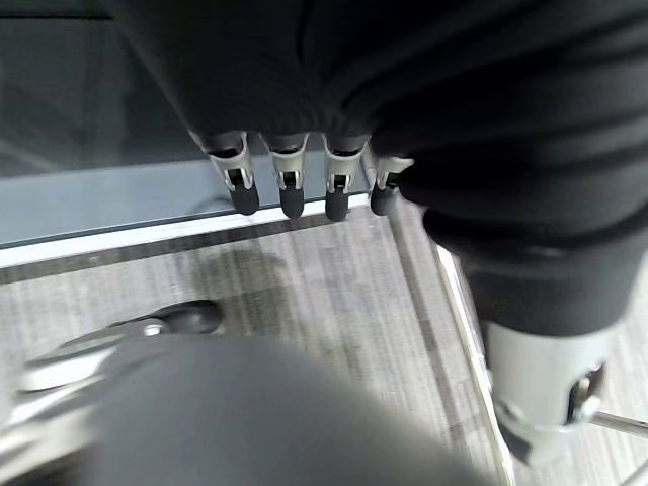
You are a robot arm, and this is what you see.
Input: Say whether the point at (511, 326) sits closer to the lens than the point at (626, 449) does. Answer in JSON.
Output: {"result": true}
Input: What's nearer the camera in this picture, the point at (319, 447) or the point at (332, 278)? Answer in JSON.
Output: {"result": "point at (319, 447)"}
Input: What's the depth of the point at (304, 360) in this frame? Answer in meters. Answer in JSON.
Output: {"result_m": 0.124}
